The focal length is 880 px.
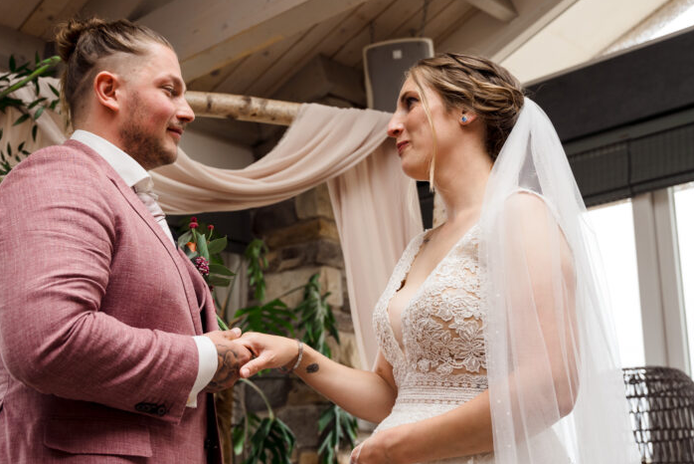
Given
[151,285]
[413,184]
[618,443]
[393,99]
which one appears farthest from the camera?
[393,99]

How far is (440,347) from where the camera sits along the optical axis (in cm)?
182

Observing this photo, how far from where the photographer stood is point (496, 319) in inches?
66.3

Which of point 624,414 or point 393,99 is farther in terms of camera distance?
point 393,99

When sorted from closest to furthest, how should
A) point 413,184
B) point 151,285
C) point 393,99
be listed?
point 151,285 → point 413,184 → point 393,99

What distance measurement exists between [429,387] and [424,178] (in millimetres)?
519

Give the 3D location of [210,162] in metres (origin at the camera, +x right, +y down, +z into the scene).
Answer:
(-0.85, -0.43, 5.40)

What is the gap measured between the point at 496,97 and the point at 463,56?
15 centimetres

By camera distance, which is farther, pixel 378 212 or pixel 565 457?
pixel 378 212

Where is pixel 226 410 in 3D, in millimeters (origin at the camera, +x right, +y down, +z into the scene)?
(-542, 800, 3910)

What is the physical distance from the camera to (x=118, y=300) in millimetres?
1327

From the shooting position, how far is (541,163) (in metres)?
1.83

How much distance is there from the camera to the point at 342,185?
4017mm

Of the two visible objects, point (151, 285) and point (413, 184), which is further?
point (413, 184)

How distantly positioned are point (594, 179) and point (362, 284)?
1.40 m

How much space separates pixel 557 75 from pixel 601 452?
11.1 ft

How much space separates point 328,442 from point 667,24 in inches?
108

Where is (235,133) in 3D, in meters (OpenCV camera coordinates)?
(-0.72, -0.63, 5.58)

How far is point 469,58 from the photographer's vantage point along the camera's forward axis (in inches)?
82.1

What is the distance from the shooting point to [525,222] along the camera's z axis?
174cm

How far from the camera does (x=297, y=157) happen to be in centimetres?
388

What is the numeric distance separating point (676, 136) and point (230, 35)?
2.13m

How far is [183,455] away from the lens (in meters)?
1.37
